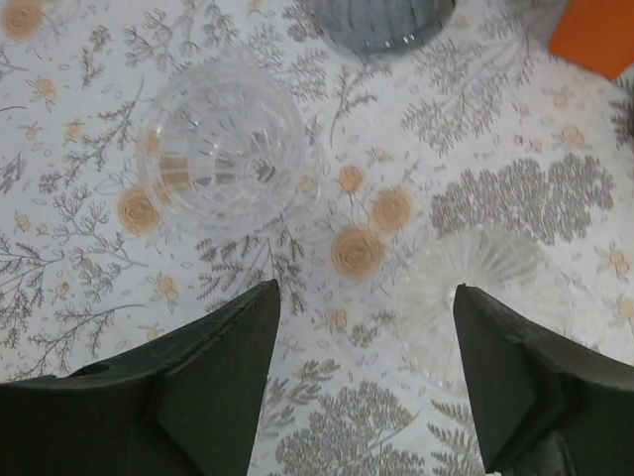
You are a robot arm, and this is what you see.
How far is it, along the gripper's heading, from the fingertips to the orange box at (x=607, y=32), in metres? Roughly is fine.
The orange box at (x=607, y=32): 0.18 metres.
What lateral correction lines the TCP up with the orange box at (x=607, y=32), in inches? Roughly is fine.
About 6 inches right, I think.
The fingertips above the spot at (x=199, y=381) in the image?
Yes.
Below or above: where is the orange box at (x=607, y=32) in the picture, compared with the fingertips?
The orange box at (x=607, y=32) appears above the fingertips in the picture.
